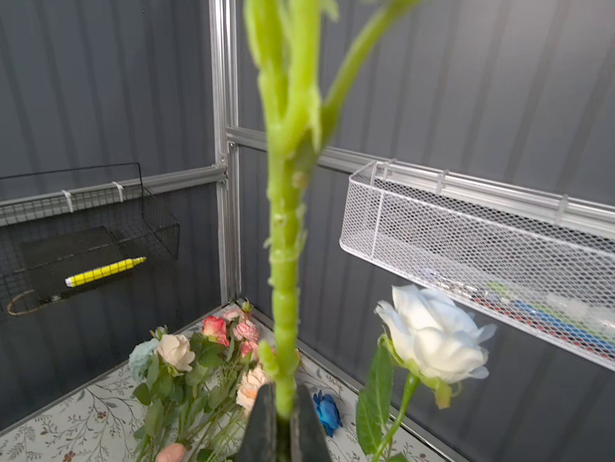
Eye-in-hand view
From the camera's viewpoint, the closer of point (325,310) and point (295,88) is point (295,88).
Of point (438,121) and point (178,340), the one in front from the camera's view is point (438,121).
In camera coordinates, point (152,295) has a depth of 29.5 in.
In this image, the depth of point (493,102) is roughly 16.8 in.
